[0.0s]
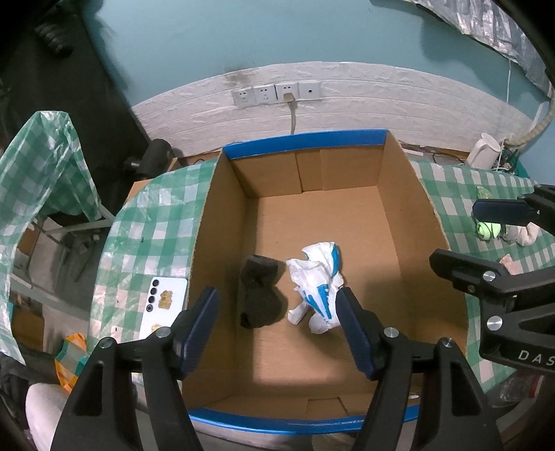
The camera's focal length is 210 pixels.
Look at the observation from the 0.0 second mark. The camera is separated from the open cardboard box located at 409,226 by 0.210 m.
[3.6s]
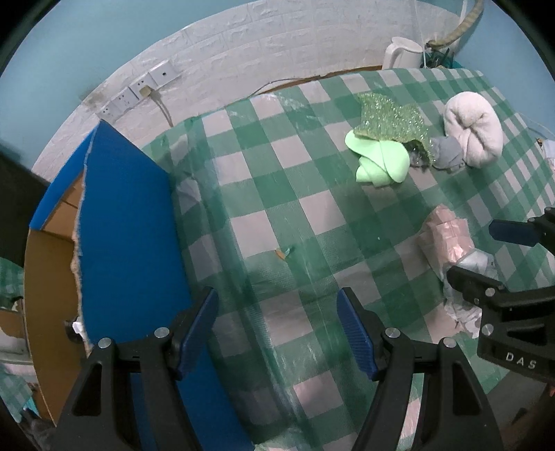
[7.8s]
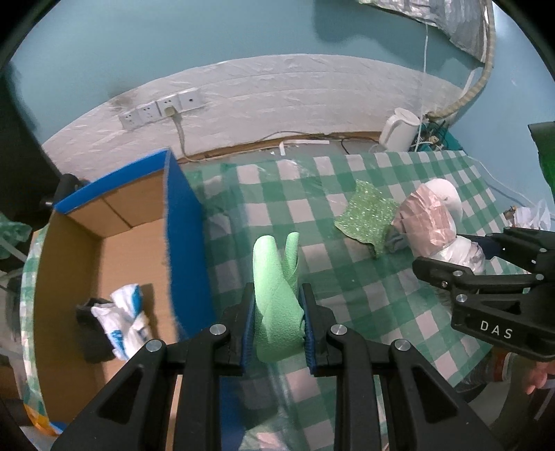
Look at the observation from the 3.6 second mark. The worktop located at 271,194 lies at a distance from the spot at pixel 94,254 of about 0.142 m.
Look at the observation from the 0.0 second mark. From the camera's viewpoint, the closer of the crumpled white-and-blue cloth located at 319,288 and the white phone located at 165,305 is the crumpled white-and-blue cloth.
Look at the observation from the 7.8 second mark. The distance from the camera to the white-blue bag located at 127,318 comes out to 0.183 m.
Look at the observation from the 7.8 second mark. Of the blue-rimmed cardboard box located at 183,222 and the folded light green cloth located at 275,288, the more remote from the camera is the blue-rimmed cardboard box.
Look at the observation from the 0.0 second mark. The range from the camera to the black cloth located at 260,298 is 0.226 m.
